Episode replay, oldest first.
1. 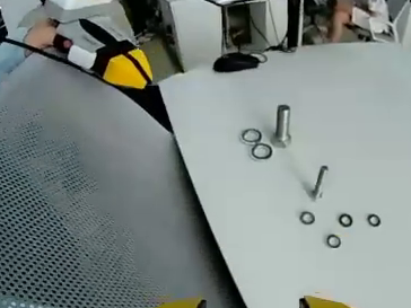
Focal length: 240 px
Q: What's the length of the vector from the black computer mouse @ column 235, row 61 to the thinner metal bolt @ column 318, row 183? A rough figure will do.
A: 38 cm
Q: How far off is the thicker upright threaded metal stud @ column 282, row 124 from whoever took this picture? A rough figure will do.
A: 33 cm
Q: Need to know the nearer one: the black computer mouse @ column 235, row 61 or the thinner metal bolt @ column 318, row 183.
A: The thinner metal bolt
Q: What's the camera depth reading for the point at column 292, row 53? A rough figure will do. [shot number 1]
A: 60 cm
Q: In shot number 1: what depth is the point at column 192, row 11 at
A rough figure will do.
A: 186 cm
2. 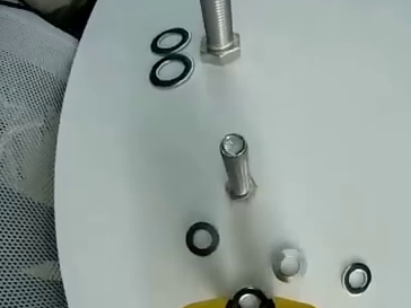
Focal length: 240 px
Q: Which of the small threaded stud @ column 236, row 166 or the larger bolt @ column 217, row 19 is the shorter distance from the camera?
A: The small threaded stud
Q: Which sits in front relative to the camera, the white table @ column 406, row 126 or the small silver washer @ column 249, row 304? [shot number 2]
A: The small silver washer
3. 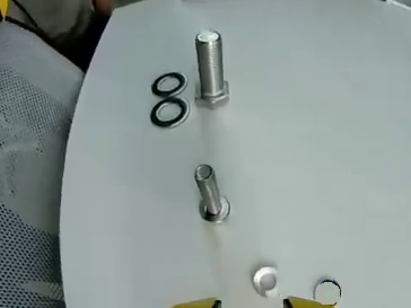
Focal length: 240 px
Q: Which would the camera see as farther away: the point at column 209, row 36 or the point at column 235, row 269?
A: The point at column 209, row 36
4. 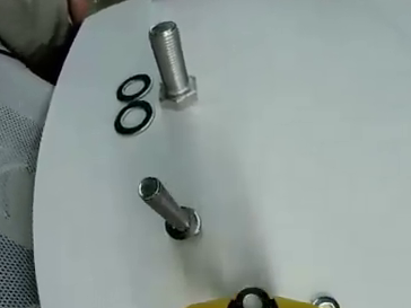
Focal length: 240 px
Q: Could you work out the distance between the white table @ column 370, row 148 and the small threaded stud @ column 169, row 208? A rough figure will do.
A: 15 cm
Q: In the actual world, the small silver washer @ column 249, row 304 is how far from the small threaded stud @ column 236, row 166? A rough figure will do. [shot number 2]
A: 8 cm
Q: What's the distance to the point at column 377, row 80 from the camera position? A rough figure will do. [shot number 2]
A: 15 cm
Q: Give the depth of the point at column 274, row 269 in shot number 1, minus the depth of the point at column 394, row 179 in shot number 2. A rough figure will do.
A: 11 cm
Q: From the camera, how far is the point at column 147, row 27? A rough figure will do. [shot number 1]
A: 398 cm
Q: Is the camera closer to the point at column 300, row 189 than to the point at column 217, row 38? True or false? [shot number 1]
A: True
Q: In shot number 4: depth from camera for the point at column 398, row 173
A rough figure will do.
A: 13 cm
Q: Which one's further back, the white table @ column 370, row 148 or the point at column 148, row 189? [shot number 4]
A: The white table @ column 370, row 148
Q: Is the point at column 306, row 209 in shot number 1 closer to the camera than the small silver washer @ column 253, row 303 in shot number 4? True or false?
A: False
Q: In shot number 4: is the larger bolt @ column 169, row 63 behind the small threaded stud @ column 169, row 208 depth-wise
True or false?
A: True
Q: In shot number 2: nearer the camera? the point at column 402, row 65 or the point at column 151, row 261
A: The point at column 151, row 261
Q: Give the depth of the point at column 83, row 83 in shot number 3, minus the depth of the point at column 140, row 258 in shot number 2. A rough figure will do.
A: 15 cm
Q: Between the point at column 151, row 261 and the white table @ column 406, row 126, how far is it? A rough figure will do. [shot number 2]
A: 20 cm
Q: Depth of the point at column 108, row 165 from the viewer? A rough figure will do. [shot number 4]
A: 17 cm
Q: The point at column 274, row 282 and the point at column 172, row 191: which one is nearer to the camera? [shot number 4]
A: The point at column 274, row 282
